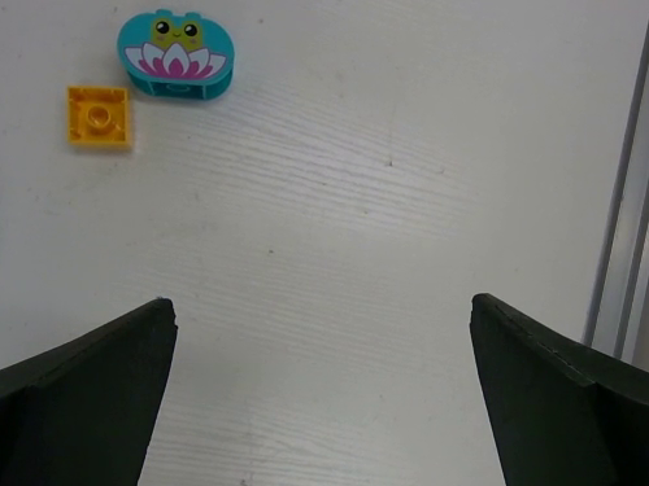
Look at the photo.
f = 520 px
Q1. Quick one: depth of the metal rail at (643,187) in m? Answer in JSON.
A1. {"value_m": 0.404}

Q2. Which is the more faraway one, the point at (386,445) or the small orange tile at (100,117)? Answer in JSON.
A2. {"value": "point at (386,445)"}

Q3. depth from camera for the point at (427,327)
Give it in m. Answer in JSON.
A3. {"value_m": 0.350}

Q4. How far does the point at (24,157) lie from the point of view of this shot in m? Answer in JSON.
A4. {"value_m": 0.299}

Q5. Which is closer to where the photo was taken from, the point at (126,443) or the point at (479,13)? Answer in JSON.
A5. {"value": "point at (126,443)"}

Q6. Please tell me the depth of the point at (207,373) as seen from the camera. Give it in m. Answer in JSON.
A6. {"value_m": 0.320}

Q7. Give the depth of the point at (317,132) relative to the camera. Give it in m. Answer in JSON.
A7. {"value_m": 0.335}

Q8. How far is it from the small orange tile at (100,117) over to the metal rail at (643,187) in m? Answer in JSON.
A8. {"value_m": 0.401}

